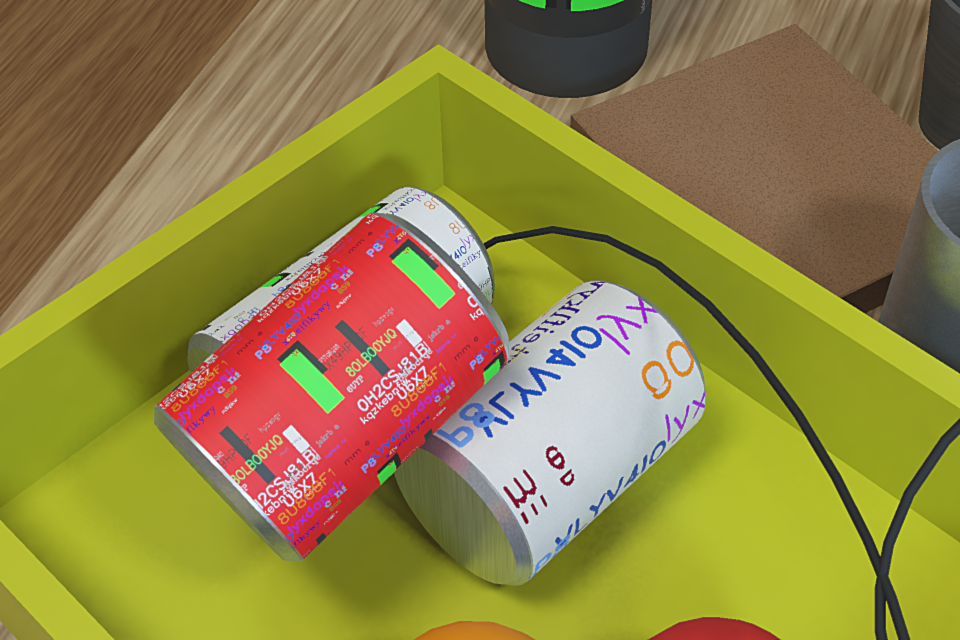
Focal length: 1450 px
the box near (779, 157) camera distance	27in
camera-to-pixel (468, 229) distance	24in
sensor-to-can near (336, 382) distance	19in
